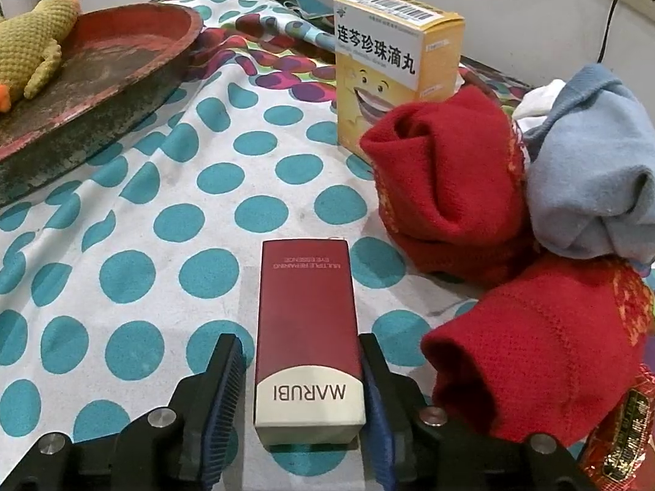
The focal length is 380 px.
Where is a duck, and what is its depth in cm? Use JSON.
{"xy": [10, 49], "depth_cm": 23.5}
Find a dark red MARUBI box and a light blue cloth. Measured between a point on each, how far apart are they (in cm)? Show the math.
Dark red MARUBI box: pixel (306, 337), depth ~ 10.4 cm
Light blue cloth: pixel (597, 177), depth ~ 8.0 cm
Gap in the image plane ~ 9.4 cm
Depth gap = 10.4 - 8.0 = 2.4 cm
Distance = sqrt(gap in the image plane**2 + depth gap**2) = sqrt(9.4**2 + 2.4**2) = 9.7 cm
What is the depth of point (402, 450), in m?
0.07
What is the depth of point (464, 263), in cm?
13.4
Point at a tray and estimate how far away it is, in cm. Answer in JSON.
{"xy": [151, 18], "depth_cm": 33.1}
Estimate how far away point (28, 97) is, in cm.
26.6
